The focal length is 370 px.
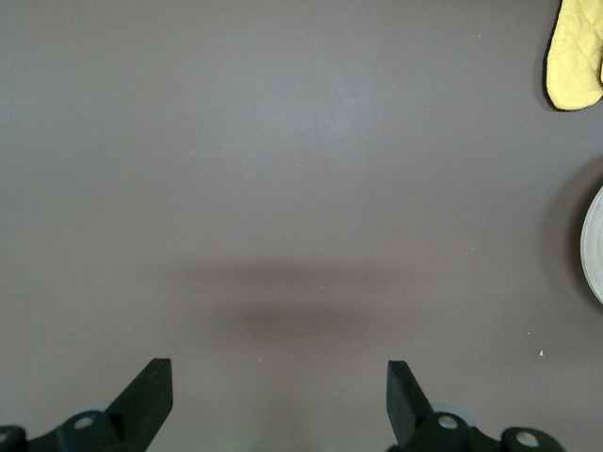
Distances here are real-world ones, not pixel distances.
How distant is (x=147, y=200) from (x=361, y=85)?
37.5 centimetres

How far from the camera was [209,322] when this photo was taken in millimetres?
602

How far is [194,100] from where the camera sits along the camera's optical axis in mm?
550

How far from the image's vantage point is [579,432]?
64.6cm

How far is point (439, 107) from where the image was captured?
558mm

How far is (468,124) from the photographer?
1.848 feet

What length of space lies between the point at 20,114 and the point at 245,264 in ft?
1.346

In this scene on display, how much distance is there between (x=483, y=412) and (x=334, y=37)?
675 mm

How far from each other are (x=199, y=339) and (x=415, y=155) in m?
0.461

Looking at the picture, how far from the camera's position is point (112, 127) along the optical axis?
55.5 centimetres

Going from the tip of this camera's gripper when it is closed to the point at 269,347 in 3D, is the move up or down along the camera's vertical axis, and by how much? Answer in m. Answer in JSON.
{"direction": "down", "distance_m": 0.133}

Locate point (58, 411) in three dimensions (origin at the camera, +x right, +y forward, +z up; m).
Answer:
(-0.423, 0.624, -0.314)

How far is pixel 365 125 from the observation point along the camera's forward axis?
56.0cm

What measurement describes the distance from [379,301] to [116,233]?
43.9 cm

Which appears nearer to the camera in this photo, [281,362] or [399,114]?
[399,114]

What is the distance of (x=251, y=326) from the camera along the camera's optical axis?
0.603 metres

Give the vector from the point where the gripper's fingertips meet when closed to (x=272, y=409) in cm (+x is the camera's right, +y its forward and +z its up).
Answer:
(-4.4, 46.5, -24.8)

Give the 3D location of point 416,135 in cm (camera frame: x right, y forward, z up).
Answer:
(17.4, 56.4, 14.7)

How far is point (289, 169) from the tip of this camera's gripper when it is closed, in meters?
0.432

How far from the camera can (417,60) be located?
54.8cm

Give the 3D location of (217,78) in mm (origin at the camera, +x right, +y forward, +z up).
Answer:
(-131, 546, 228)

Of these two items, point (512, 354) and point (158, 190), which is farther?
point (512, 354)

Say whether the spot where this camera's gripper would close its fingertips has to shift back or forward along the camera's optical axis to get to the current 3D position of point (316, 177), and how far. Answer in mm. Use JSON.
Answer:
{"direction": "forward", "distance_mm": 404}

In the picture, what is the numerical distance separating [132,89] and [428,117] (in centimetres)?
45.2

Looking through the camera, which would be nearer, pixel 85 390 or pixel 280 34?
pixel 280 34
